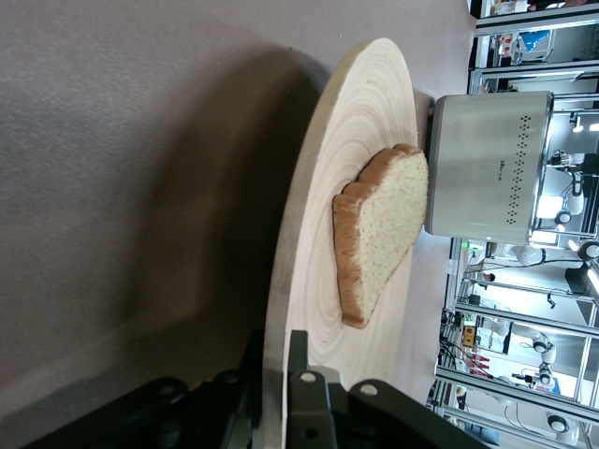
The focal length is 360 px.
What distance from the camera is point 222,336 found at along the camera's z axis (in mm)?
184

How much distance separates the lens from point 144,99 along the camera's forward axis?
128 mm

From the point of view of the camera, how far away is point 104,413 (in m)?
0.098

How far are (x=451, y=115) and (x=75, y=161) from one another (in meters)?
0.612

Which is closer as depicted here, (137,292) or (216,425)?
(216,425)

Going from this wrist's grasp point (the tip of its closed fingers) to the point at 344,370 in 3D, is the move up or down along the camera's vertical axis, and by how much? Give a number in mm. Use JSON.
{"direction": "down", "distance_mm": 51}

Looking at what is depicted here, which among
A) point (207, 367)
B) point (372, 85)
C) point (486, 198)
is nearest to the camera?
point (207, 367)

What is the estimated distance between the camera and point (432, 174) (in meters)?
0.635

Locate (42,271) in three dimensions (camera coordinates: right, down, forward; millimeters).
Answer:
(-76, 13, 105)

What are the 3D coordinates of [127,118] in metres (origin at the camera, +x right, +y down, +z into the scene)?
(-0.060, -0.038, 0.124)

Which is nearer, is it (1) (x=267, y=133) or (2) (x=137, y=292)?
(2) (x=137, y=292)

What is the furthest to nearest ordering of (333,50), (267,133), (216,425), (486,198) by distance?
(486,198) → (333,50) → (267,133) → (216,425)

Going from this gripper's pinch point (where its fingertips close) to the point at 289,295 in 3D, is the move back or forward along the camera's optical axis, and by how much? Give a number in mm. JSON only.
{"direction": "back", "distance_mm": 39}

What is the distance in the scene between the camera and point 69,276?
0.112 meters

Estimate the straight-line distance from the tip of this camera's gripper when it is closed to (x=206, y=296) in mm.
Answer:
47

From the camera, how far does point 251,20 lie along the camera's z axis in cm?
17.5

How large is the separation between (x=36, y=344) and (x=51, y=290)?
0.016 m

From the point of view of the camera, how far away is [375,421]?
0.103 metres

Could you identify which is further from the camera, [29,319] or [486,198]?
[486,198]

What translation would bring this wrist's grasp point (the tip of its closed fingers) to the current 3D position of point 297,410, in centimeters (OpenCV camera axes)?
(0.9, -1.4, -6.9)

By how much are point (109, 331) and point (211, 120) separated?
94 mm

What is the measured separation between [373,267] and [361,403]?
17.1 cm

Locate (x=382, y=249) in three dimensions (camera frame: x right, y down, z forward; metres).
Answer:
(0.062, 0.016, 0.282)

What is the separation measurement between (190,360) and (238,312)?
36mm

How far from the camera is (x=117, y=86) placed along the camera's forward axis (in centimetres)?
11.9

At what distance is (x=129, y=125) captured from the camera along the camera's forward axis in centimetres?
12.5

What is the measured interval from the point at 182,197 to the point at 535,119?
1.935 ft
